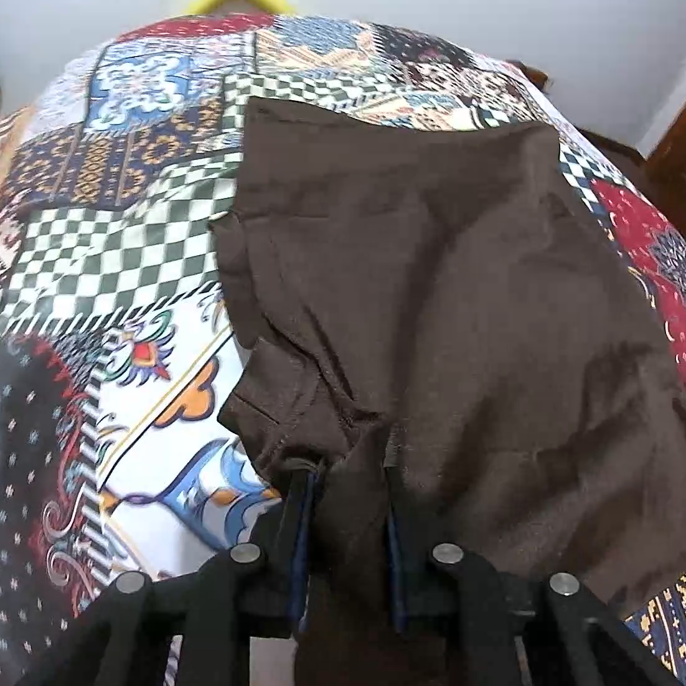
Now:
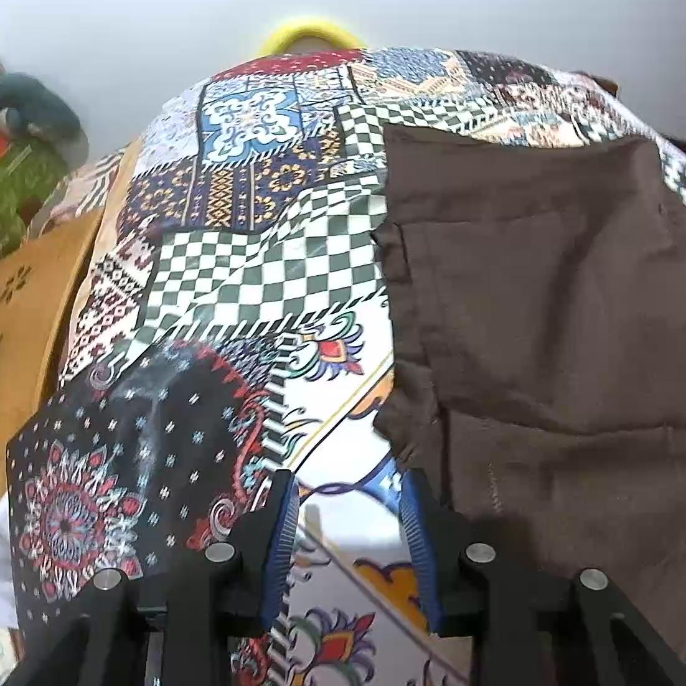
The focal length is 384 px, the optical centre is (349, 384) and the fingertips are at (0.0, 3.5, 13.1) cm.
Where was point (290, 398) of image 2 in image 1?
[104, 403]
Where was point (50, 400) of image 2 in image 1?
out of view
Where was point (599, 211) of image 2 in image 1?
[474, 204]
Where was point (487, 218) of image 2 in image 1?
[345, 206]
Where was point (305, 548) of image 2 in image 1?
[119, 555]
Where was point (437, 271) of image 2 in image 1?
[279, 263]
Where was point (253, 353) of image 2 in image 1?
[83, 349]
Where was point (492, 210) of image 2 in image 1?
[351, 198]
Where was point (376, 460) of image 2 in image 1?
[174, 473]
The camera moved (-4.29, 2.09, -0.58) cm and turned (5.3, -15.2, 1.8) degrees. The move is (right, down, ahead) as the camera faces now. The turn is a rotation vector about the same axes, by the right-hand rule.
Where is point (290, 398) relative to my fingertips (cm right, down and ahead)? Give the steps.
Same point in image 1: (104, 403)
Lens distortion: too large to triangulate
Depth by eye ≈ 18.7 cm
Right of the camera = (x - centre x) · depth / focal length = (290 - 349) · 18.7 / 384 = -2.9 cm
Down from the camera = (y - centre y) · depth / focal length = (398 - 384) · 18.7 / 384 = 0.7 cm
Offset = (right, down, depth) - fingertips = (-2.9, 0.7, 18.7) - (0.0, 3.5, 13.1) = (-2.9, -2.8, 5.6) cm
Between the fingers? no
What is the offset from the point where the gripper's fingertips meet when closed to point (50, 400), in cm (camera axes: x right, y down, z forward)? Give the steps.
Same point in image 1: out of view, so can't triangulate
Depth by eye ≈ 21.9 cm
Right of the camera ≈ -22.0 cm
Down from the camera ≈ 1.2 cm
Offset = (right, down, depth) - fingertips = (-22.0, 1.2, 21.9) - (0.0, 3.5, 13.1) = (-22.0, -2.3, 8.8) cm
Between the fingers? no
